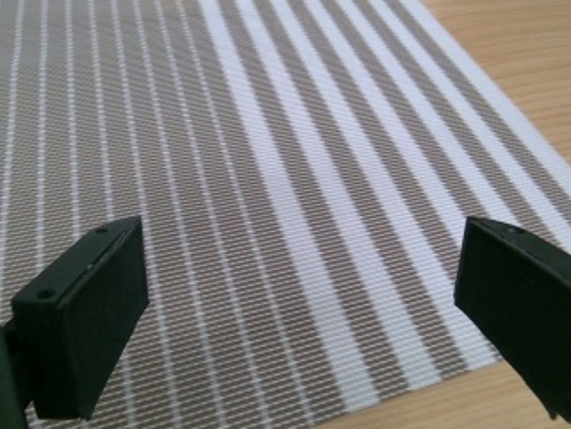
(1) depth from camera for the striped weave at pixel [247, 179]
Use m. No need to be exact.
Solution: 0.16 m
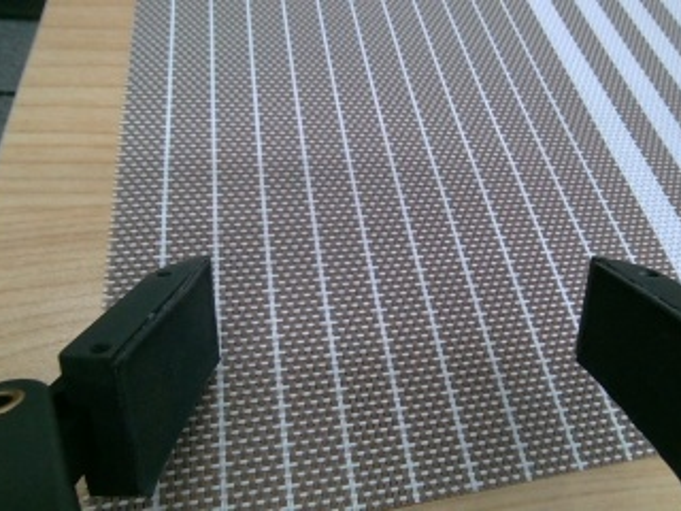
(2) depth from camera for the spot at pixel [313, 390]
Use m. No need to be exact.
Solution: 0.10 m
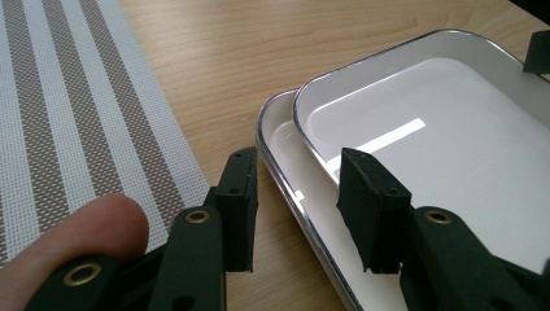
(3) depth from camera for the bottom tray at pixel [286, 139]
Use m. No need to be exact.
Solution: 0.17 m
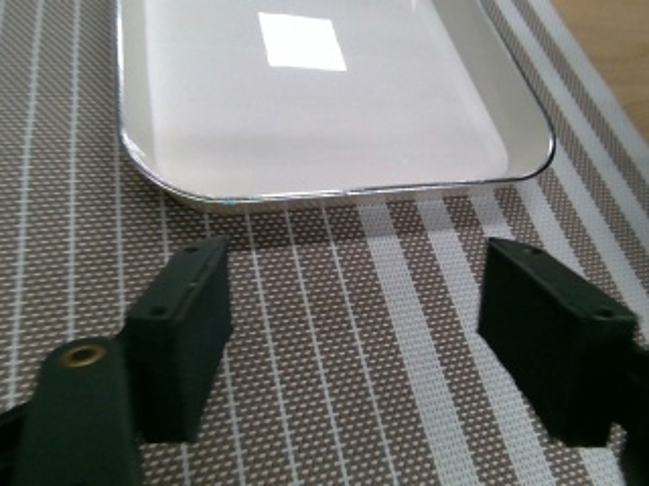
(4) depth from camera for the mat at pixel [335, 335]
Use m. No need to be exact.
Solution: 0.13 m
